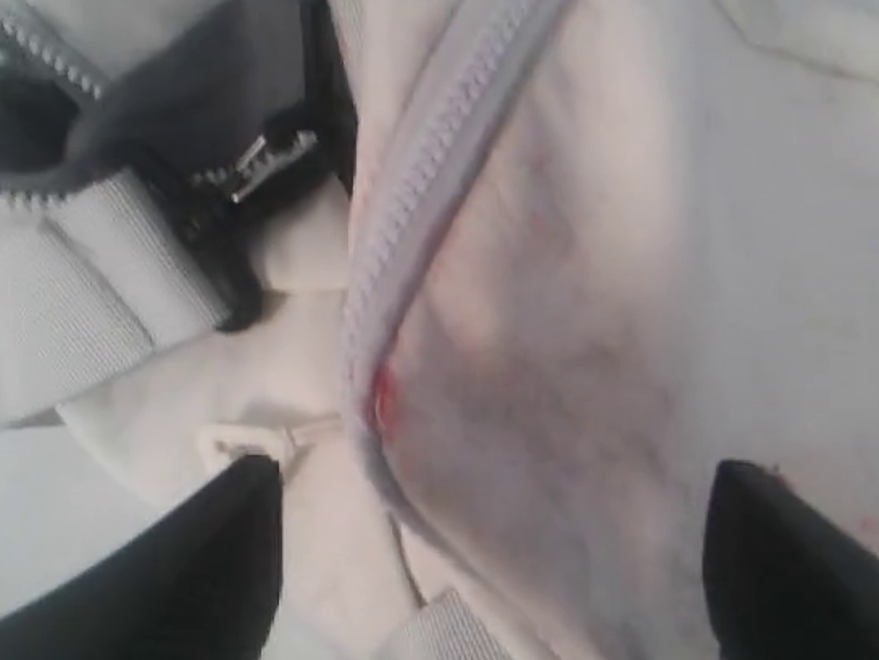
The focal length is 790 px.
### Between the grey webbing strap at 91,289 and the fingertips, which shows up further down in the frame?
The fingertips are further down in the frame.

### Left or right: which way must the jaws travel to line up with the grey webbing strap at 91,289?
The answer is left.

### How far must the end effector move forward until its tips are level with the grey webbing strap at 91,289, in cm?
About 7 centimeters.

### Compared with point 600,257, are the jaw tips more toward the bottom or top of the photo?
The jaw tips are nearer the bottom of the photo than point 600,257.

